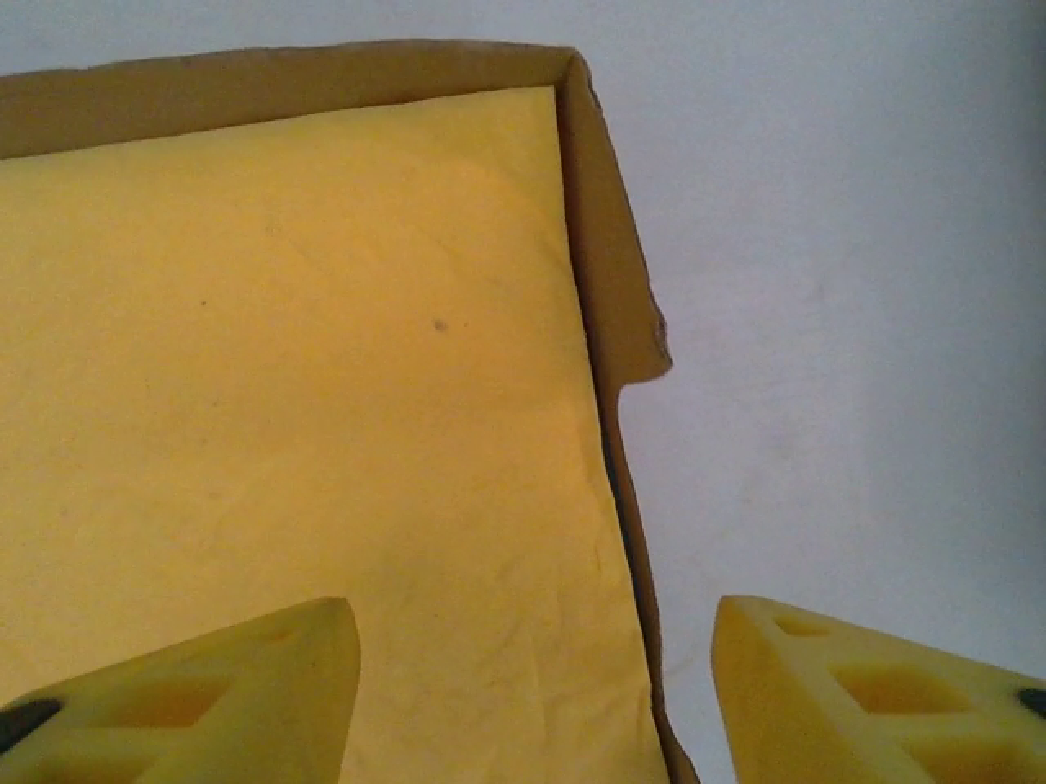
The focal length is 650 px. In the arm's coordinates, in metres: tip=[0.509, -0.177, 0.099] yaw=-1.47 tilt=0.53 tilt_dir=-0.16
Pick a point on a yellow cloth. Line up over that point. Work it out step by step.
Yellow cloth: pixel (296, 379)
Where the gripper would land: (499, 560)
Offset right in the picture ≈ -0.044 m
Offset up in the picture ≈ 0.041 m
Picture right, in the arm's axes = (cos(yaw), sin(yaw)) = (cos(-1.47), sin(-1.47)) = (0.101, -0.995)
Picture up, in the arm's axes = (-sin(yaw), cos(yaw)) = (0.995, 0.101)
Move = offset right · picture right + offset up · picture up = -0.044 · (0.101, -0.995) + 0.041 · (0.995, 0.101) = (0.036, 0.048) m
Goal = tip + move = (0.509, -0.177) + (0.036, 0.048) = (0.545, -0.129) m
Length of the move = √(0.036² + 0.048²) = 0.060 m
Already lined up (within 0.02 m)? 0.060 ≥ 0.02, so no
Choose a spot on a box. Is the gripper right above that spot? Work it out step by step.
Box: pixel (56, 110)
Where the gripper would land: (499, 560)
Offset right in the picture ≈ -0.080 m
Offset up in the picture ≈ 0.086 m
Picture right, in the arm's axes = (cos(yaw), sin(yaw)) = (cos(-1.47), sin(-1.47)) = (0.101, -0.995)
Picture up, in the arm's axes = (-sin(yaw), cos(yaw)) = (0.995, 0.101)
Move = offset right · picture right + offset up · picture up = -0.080 · (0.101, -0.995) + 0.086 · (0.995, 0.101) = (0.077, 0.088) m
Goal = tip + move = (0.509, -0.177) + (0.077, 0.088) = (0.586, -0.089) m
Length of the move = √(0.077² + 0.088²) = 0.117 m
Lined up (within 0.02 m)? 0.117 ≥ 0.02, so no
